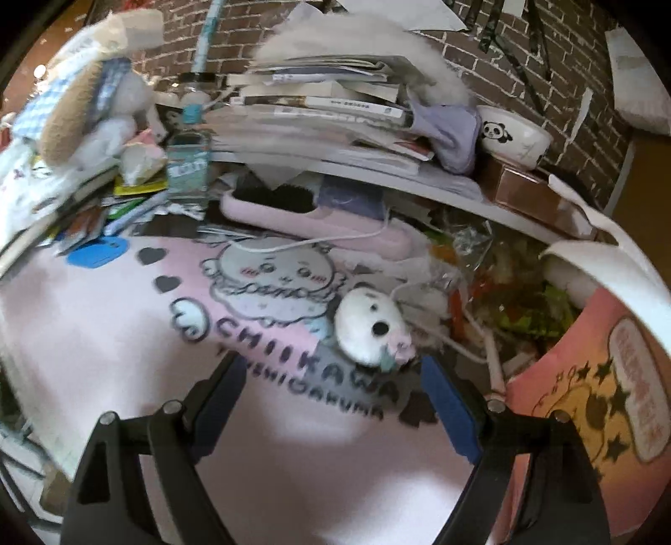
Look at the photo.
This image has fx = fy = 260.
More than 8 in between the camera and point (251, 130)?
Yes.
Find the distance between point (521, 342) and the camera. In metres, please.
0.209 m.
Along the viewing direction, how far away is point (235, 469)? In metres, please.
0.091 m.
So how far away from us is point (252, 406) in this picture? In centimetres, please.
11.9 cm.
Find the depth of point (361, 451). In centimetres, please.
11.4 cm.
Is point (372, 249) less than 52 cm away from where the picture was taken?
Yes.
